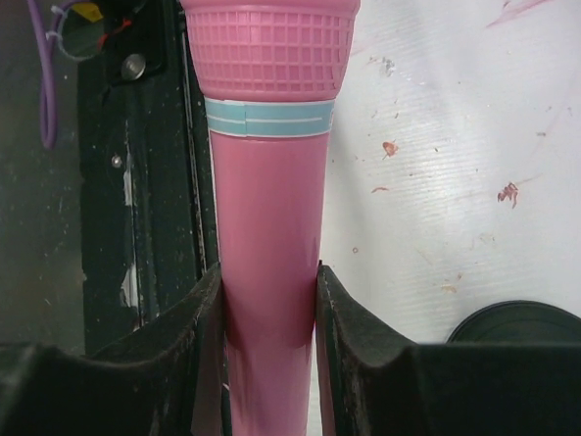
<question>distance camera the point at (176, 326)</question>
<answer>~0.088m</answer>
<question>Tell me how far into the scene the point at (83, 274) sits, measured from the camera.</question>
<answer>~0.371m</answer>
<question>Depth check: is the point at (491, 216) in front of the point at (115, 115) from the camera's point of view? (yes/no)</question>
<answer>yes</answer>
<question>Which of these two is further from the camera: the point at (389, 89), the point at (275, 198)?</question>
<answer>the point at (389, 89)</answer>
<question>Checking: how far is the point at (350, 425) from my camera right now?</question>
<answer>~0.068m</answer>
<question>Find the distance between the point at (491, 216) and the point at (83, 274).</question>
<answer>~0.364m</answer>
